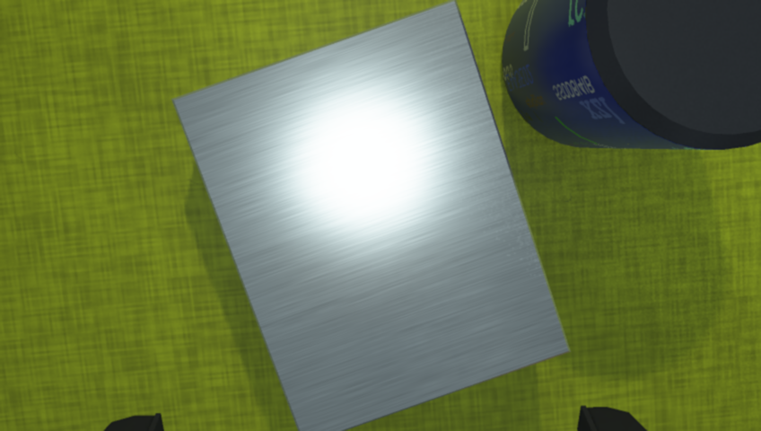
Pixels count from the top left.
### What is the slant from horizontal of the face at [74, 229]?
0 degrees

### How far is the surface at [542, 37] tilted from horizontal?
90 degrees

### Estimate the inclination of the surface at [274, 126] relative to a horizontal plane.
0 degrees

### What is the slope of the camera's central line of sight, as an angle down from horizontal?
84 degrees

